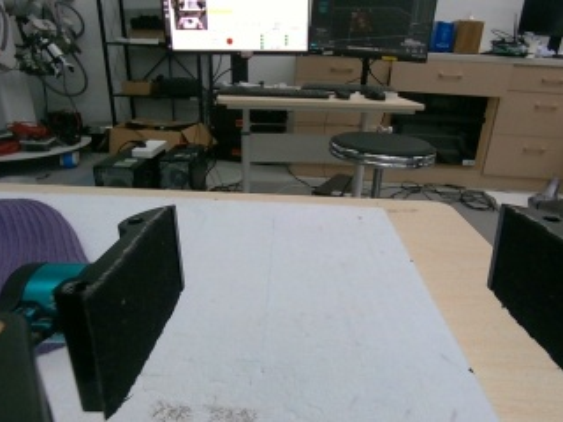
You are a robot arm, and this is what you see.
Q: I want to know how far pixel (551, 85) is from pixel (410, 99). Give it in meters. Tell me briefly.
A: Straight-line distance, pixel (551, 85) to pixel (410, 99): 0.849 meters.
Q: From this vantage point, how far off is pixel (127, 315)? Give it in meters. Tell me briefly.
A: Pixel (127, 315) appears at a camera distance of 0.073 meters.
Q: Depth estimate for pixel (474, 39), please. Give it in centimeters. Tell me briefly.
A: The distance between the lens and pixel (474, 39) is 226.7 centimeters.
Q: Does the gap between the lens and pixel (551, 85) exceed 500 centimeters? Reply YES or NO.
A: NO
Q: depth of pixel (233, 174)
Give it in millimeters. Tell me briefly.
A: The distance between the lens and pixel (233, 174) is 2735 millimeters.
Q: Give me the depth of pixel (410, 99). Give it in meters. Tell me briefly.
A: Along the camera's viewing axis, pixel (410, 99) is 2.489 meters out.
